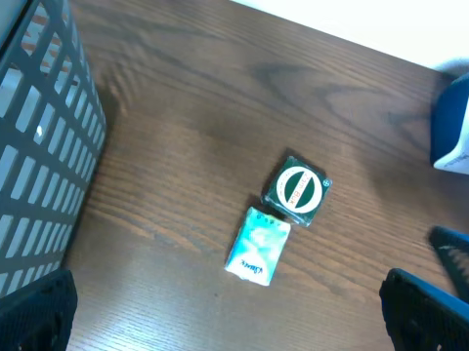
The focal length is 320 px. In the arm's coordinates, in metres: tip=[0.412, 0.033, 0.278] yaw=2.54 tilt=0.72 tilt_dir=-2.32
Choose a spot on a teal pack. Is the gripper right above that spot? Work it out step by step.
Teal pack: at (264, 232)
Spot straight below the gripper: (193, 266)
Offset right in the image ≈ 0.076 m
Offset up in the image ≈ 0.038 m
Image right, in the arm's axes = (cos(yaw), sin(yaw)) = (cos(2.54), sin(2.54)) = (-0.824, 0.566)
Image up, in the arm's axes = (-sin(yaw), cos(yaw)) = (-0.566, -0.824)
Move = offset right * image right + offset up * image up = 0.076 * (-0.824, 0.566) + 0.038 * (-0.566, -0.824) = (-0.084, 0.012) m
Target = tip + move = (0.412, 0.033) + (-0.084, 0.012) = (0.328, 0.045) m
Distance to move = sqrt((-0.084)^2 + 0.012^2) = 0.085 m
Lined up (within 0.02 m)? 0.085 >= 0.02, so no
